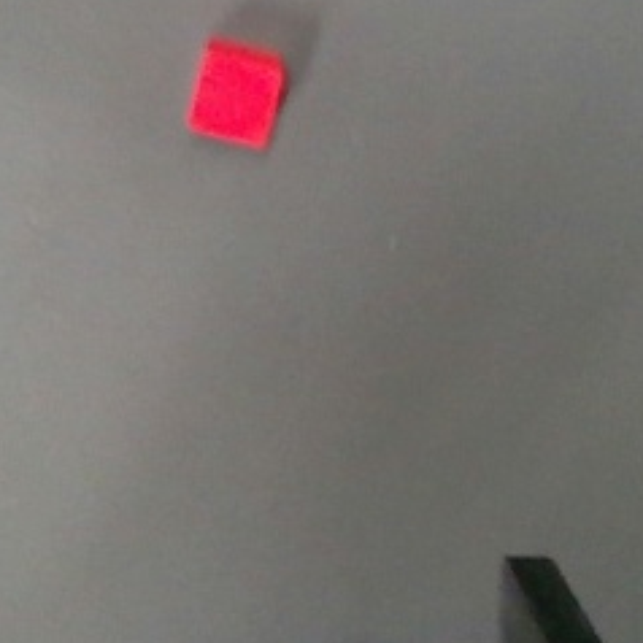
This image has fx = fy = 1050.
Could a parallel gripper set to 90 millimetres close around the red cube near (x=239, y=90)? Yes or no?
yes

